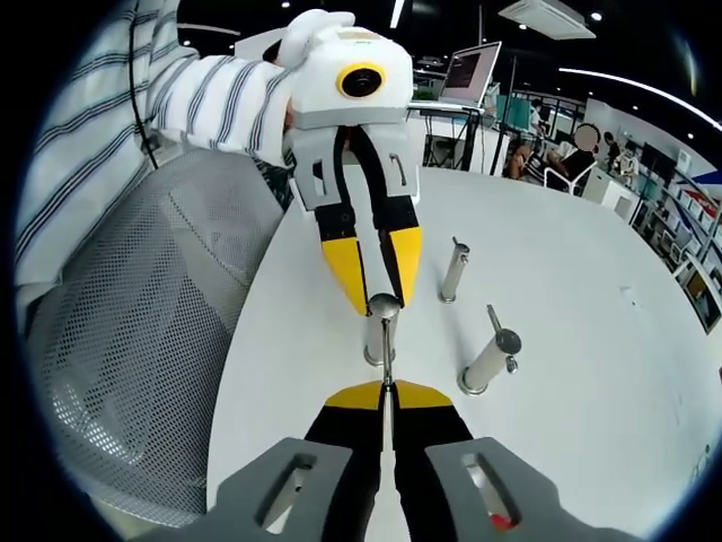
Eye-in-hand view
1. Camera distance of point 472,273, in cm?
around 26.8 centimeters
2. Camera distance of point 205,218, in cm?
around 23.4 centimeters
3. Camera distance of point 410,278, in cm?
around 14.6 centimeters
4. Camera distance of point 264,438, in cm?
around 13.0 centimeters
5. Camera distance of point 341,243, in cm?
around 13.5 centimeters
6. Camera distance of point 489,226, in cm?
around 35.5 centimeters
